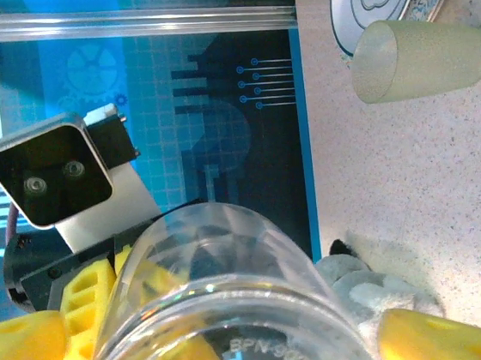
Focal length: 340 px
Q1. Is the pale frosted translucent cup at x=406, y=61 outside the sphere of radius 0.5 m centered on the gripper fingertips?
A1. no

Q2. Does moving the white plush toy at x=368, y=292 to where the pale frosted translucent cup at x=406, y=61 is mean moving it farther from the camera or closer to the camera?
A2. closer

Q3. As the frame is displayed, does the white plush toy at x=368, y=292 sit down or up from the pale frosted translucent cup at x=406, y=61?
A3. down

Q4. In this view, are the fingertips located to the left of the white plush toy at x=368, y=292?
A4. yes

